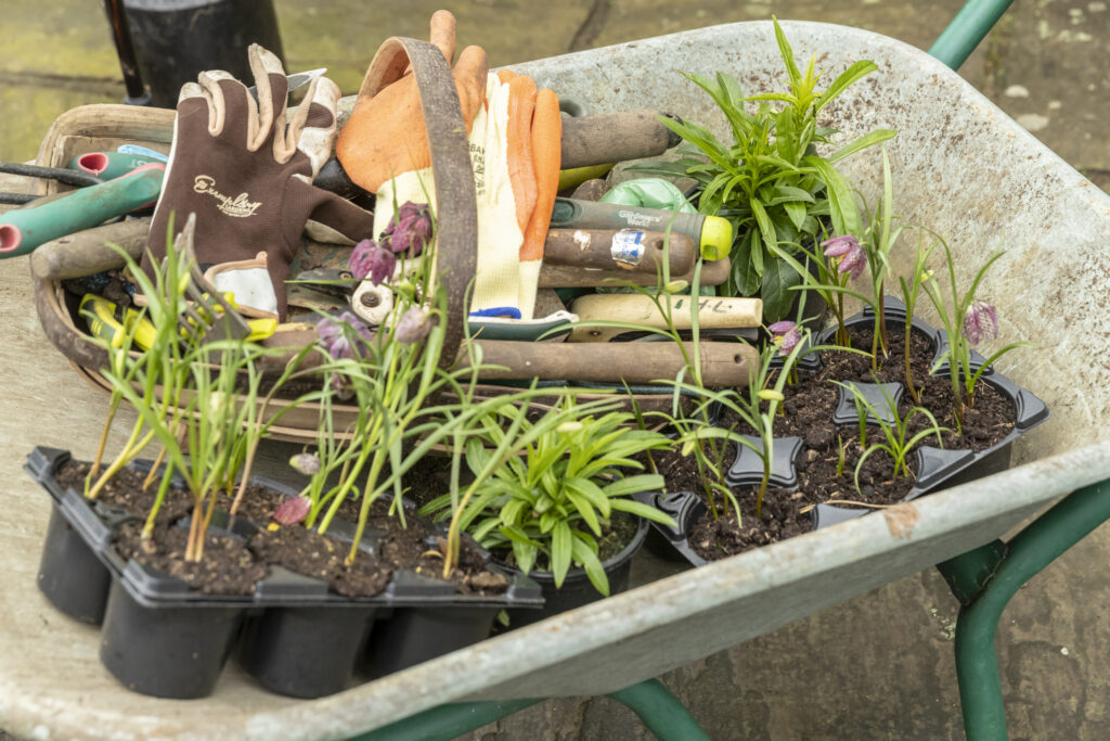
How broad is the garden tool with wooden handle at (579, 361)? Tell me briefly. It's about 0.1 feet across.
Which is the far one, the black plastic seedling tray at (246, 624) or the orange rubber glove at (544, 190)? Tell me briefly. Farther: the orange rubber glove
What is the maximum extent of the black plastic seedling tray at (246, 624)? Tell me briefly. About 1.1 feet.
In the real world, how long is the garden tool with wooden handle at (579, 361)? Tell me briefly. Estimated 1.3 feet.
